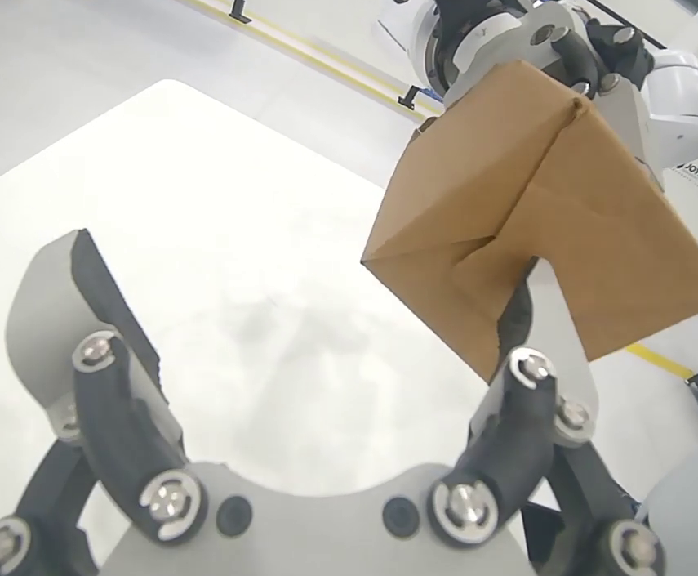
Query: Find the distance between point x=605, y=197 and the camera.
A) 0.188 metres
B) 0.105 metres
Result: B
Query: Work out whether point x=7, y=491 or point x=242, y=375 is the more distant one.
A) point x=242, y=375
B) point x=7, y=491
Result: A
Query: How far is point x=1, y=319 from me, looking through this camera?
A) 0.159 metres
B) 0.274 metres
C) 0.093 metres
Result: B
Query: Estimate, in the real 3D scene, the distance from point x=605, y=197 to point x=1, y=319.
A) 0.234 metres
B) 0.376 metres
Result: B
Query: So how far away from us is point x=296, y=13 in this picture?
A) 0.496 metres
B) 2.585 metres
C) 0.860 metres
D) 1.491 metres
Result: B
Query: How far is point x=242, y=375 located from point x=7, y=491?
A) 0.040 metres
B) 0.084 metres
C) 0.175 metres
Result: C
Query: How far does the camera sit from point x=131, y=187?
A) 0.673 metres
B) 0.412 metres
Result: B
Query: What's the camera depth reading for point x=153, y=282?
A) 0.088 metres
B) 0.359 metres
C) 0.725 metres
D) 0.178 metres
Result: B
